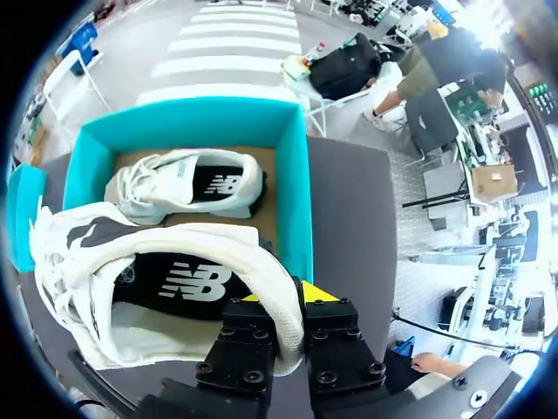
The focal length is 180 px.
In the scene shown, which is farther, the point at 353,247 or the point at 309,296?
the point at 353,247

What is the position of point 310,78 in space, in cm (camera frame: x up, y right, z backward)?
(73.6, 10.6, -78.8)

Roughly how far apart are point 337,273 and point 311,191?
7.06 inches

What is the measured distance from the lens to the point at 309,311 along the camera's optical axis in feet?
0.261

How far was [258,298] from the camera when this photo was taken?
2.96 inches

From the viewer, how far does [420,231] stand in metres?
1.528

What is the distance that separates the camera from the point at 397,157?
1517mm

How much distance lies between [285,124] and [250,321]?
0.264 m

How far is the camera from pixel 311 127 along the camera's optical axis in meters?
1.209

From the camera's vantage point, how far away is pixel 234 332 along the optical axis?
0.228 ft

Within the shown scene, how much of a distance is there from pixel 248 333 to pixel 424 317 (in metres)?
2.433

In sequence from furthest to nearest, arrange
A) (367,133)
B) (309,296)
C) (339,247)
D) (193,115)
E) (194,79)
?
(367,133), (194,79), (339,247), (193,115), (309,296)

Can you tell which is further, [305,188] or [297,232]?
[297,232]

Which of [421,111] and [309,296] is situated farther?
[421,111]

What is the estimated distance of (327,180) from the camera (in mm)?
379

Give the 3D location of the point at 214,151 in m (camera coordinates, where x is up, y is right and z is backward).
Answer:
(0.086, -0.103, -0.224)

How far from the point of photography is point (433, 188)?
1513 millimetres

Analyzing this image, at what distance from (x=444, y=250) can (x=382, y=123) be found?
61.79 inches

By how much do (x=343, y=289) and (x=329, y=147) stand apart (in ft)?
1.031

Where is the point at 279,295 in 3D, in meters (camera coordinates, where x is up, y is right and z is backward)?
(-0.036, -0.005, -0.077)

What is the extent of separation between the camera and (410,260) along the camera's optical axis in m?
1.440

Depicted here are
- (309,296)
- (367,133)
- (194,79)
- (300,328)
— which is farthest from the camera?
(367,133)

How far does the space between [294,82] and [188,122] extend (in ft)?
2.652
